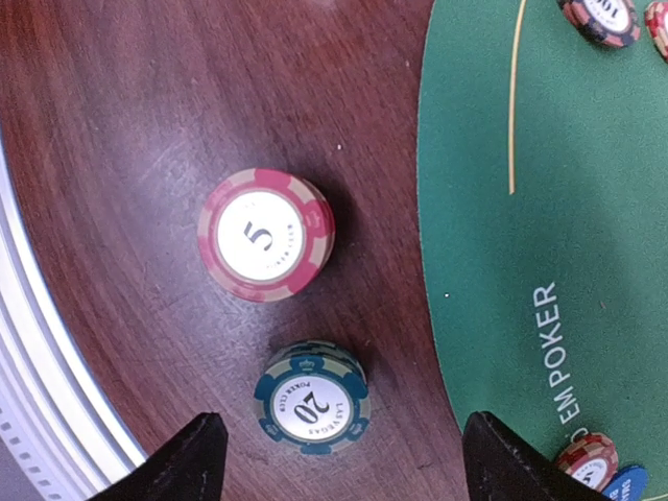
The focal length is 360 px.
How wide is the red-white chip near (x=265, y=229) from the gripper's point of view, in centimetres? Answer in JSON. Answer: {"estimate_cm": 4.0}
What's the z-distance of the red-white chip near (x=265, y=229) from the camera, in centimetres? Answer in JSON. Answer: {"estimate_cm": 10.1}
